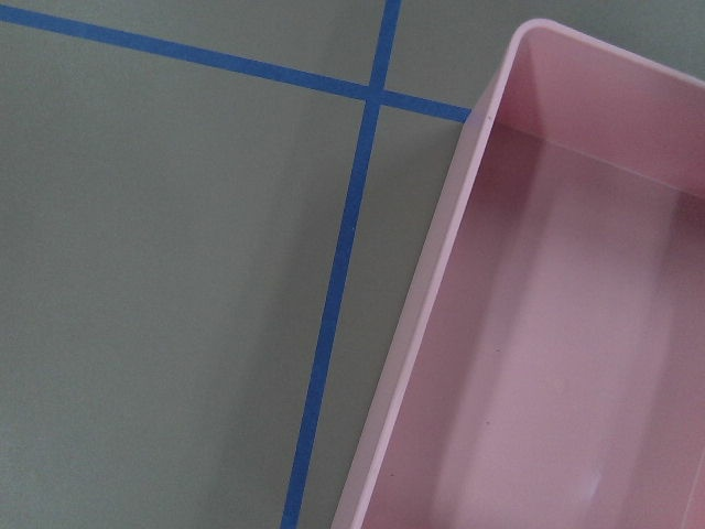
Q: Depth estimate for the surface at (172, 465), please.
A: It's about 0.314 metres away.
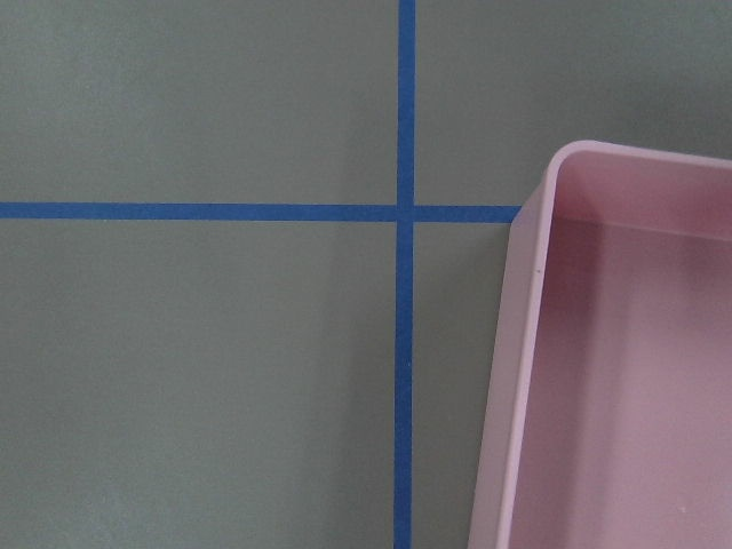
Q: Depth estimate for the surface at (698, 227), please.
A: It's about 0.291 metres away.
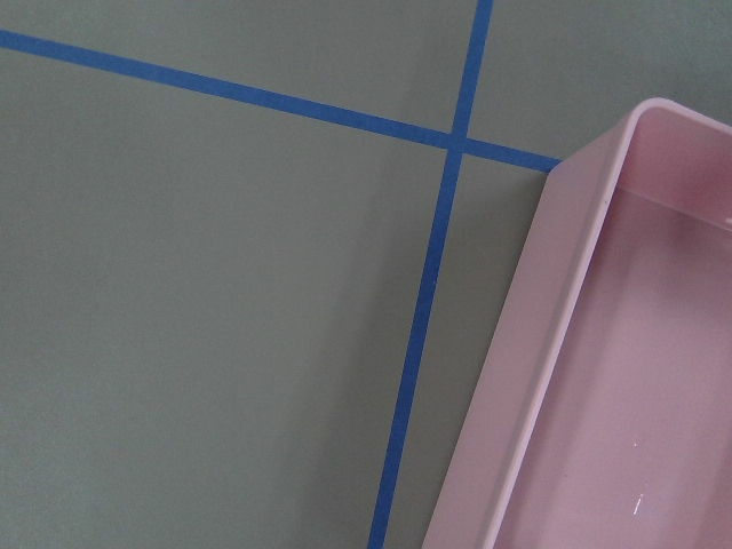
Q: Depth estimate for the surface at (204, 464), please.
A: It's about 0.323 metres away.
